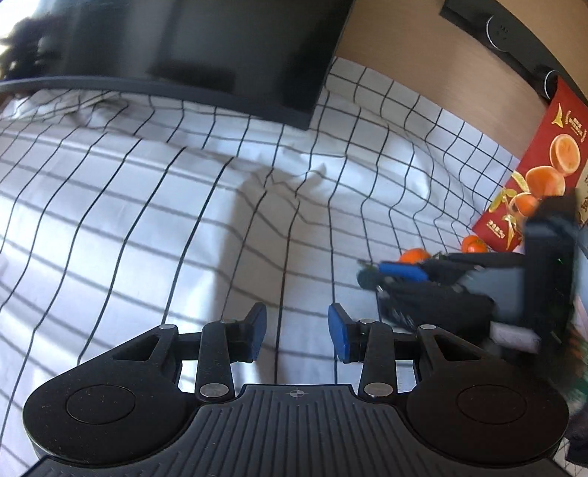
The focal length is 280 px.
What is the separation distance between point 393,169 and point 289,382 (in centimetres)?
31.6

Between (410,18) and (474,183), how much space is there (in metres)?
0.318

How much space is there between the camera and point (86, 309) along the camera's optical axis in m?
0.153

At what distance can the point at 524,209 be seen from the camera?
1.181ft

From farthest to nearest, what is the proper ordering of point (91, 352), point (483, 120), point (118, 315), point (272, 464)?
1. point (483, 120)
2. point (118, 315)
3. point (91, 352)
4. point (272, 464)

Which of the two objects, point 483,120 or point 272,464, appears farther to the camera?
point 483,120

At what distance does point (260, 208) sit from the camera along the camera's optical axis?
256mm

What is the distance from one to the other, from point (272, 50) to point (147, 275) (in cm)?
22.5

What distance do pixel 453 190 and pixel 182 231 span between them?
413 mm

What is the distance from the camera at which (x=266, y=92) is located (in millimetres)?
247

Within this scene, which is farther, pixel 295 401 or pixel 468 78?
pixel 468 78

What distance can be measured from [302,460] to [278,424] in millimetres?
11

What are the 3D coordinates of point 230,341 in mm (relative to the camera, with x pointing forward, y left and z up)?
(93, 23, -36)

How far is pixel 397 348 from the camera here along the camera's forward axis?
0.087 m

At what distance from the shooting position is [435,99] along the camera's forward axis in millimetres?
357

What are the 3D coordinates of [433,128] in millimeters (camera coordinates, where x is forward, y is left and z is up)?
(387, -226, 179)

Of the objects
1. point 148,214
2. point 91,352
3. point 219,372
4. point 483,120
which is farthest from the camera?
point 483,120

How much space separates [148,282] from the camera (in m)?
0.174

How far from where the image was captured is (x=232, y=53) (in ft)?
0.729

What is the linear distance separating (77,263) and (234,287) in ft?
0.418

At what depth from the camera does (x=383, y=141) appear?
1.176 ft

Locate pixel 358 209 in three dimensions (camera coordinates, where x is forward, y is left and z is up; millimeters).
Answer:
(360, -85, 39)

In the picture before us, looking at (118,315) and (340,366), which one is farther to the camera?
(340,366)
